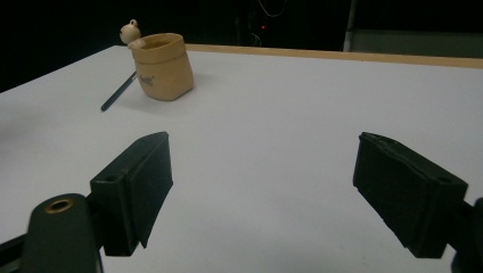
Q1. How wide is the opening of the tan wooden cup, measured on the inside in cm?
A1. 6.4 centimetres

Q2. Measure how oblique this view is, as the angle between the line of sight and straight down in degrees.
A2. 53°

